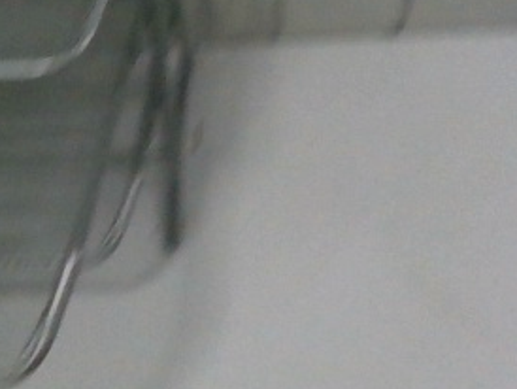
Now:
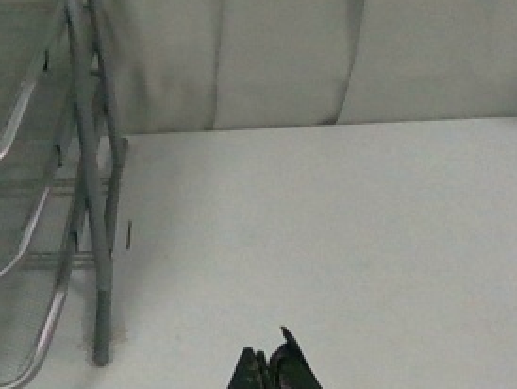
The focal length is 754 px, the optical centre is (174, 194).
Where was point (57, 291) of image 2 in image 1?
[134, 179]
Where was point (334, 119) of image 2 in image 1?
[401, 26]
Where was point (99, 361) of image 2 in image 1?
[172, 245]
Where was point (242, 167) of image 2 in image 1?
[307, 74]
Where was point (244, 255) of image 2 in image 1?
[308, 154]
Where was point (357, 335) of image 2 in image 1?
[415, 225]
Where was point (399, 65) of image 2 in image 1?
out of view
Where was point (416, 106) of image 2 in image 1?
[482, 14]
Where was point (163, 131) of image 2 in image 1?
[230, 41]
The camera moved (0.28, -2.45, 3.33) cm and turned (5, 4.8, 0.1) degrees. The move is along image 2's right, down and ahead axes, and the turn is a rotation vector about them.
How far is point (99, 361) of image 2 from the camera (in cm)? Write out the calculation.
In image 1: (172, 245)
Lens distortion: small
Corrected for the turn = (172, 245) rotated by (-5, -4.8, -0.1) degrees = (108, 312)
Shift in y = 312 − 361 = -49 px
Pixels from centre = 312 − 194 = 118 px
Depth = (focal length × move down − pixels from centre × move ahead) ÷ shift = (754 × (-2.45) − 118 × 3.33) ÷ (-49) = (-1847.3 − 392.94) ÷ (-49) = -2240.24 ÷ (-49) = 45.7 cm
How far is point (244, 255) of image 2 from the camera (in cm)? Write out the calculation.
In image 1: (308, 154)
Lens distortion: small
Corrected for the turn = (308, 154) rotated by (-5, -4.8, -0.1) degrees = (244, 220)
Shift in y = 220 − 255 = -35 px
Pixels from centre = 220 − 194 = 26 px
Depth = (focal length × move down − pixels from centre × move ahead) ÷ shift = (754 × (-2.45) − 26 × 3.33) ÷ (-35) = (-1847.3 − 86.58) ÷ (-35) = -1933.88 ÷ (-35) = 55.3 cm
